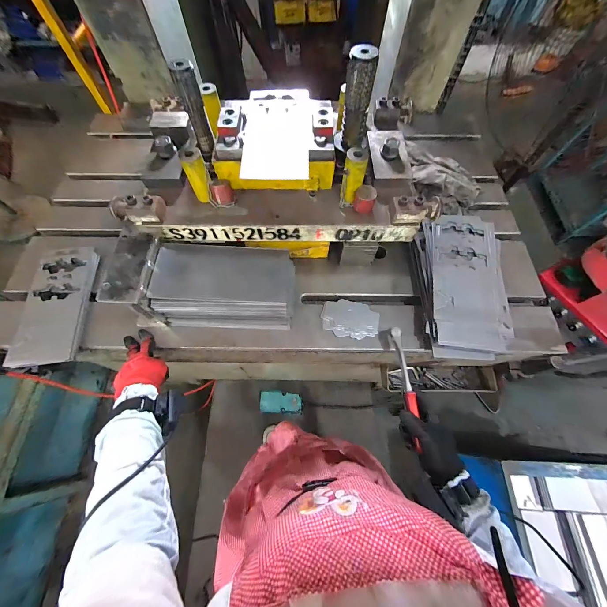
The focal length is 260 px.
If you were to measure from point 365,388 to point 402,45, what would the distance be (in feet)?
4.12

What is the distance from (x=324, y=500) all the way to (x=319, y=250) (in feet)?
1.53

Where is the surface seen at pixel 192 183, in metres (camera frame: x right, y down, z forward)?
(-0.215, -0.233, 0.510)

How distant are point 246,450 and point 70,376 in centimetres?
85.5

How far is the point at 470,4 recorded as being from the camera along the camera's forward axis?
0.65 meters

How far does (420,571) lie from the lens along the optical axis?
7.68 inches

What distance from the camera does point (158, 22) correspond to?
0.73 m

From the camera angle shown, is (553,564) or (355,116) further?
(553,564)

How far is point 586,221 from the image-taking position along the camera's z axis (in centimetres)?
190.0

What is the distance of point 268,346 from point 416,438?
0.31m

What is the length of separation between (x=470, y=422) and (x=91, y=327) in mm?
1848

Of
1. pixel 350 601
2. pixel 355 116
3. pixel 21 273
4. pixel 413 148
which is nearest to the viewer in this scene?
pixel 350 601

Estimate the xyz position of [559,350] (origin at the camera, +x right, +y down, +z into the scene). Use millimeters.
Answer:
(544, 99, 560)

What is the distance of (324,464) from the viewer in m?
0.46

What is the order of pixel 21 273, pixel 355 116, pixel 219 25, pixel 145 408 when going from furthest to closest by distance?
pixel 219 25
pixel 21 273
pixel 355 116
pixel 145 408

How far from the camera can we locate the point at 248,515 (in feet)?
1.51

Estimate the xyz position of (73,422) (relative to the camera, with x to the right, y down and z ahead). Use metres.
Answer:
(-0.936, 0.485, 1.071)

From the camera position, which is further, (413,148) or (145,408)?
(413,148)

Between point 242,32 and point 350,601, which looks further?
point 242,32

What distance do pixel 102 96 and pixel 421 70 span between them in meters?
1.12

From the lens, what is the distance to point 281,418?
1328 millimetres

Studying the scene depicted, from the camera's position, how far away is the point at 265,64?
5.966ft

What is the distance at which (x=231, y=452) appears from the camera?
4.317 feet
